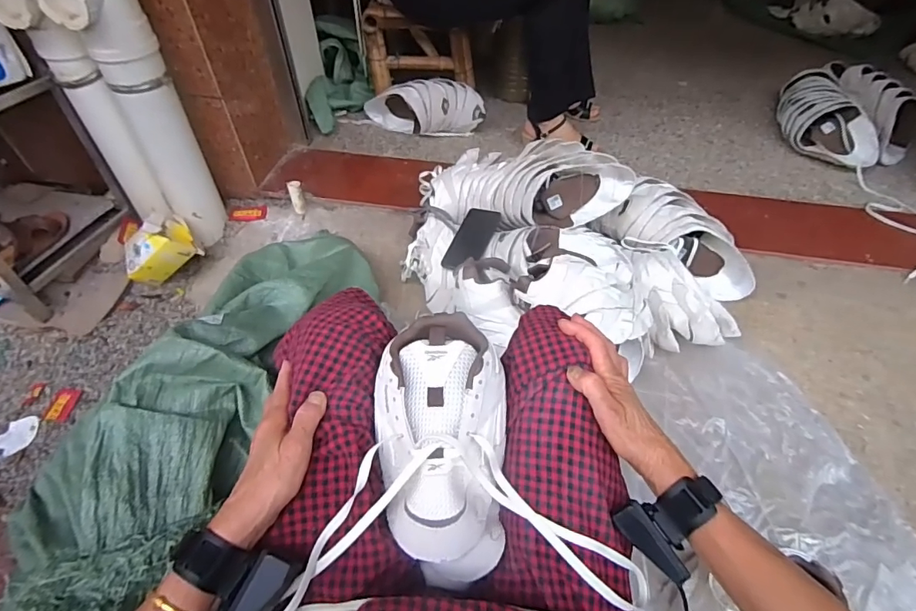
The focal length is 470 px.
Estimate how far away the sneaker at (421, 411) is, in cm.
45.6
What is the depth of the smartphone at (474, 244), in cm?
98.6
